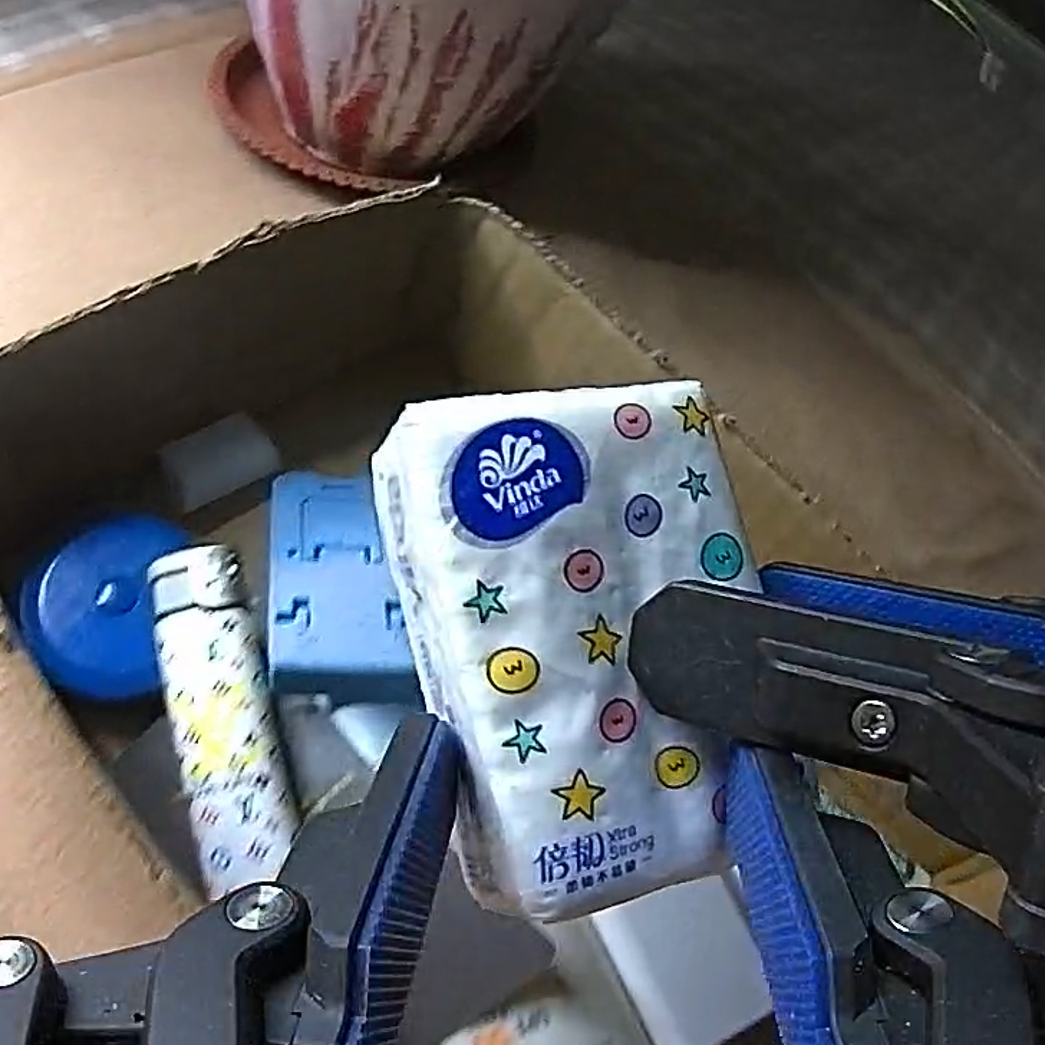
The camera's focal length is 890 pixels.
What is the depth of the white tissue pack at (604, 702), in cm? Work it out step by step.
True span ≈ 7.1 cm
Endpoints: (530, 393), (649, 890)
Span in pixels = √((649 - 530)² + (890 - 393)²) = 511 px
Distance = focal length · true span / span in pixels = 890 · 7.1 / 511 = 12.4 cm
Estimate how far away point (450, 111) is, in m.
0.303
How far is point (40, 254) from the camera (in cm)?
25.6
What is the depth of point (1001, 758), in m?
0.075
